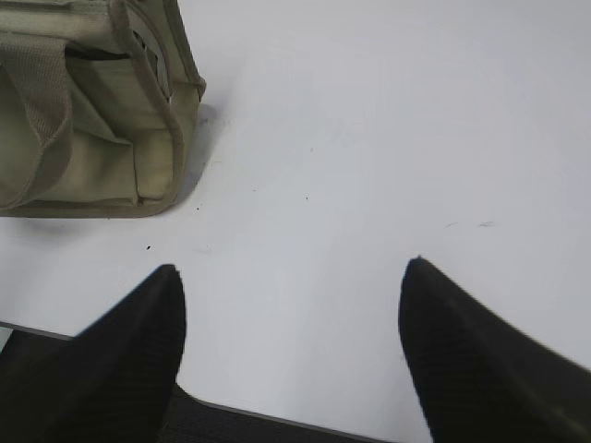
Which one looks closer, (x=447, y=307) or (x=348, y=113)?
(x=447, y=307)

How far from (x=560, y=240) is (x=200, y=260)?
300 mm

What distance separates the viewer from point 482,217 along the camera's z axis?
0.40 m

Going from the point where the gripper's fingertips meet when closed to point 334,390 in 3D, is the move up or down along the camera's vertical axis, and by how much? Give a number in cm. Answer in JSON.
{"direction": "down", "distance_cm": 10.5}

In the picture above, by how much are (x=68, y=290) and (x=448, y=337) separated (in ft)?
1.17

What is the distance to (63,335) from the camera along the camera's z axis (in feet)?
1.15

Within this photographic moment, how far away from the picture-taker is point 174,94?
1.377ft

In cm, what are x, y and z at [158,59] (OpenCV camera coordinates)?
(-10.6, -11.1, 34.7)

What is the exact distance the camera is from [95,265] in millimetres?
384

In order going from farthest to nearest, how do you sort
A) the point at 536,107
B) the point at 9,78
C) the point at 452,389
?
the point at 536,107
the point at 9,78
the point at 452,389

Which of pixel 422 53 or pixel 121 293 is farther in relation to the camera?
pixel 422 53

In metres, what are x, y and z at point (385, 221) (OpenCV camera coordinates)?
(0.077, 0.015, 0.396)

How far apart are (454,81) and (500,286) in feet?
0.80

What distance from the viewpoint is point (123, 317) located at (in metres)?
0.09

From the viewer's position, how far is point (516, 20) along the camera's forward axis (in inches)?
21.81

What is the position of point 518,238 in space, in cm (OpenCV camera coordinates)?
(18.5, 2.8, 38.2)

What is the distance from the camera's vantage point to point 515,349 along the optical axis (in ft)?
0.26

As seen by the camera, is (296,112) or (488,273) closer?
(488,273)

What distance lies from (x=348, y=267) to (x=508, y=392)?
30.8 centimetres

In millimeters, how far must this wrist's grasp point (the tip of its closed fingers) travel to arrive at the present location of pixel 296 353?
229

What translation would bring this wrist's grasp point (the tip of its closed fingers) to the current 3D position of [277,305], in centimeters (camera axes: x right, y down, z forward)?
(-1.5, 5.4, 23.5)

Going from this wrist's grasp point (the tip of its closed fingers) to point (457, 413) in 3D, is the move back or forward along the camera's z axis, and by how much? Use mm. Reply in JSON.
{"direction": "back", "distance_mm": 35}

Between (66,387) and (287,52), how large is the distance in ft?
1.70

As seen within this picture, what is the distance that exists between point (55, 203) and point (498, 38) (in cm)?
50.7

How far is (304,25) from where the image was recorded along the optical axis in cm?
56.9

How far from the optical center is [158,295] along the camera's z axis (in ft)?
0.33

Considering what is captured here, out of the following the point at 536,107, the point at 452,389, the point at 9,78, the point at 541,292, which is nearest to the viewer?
the point at 452,389
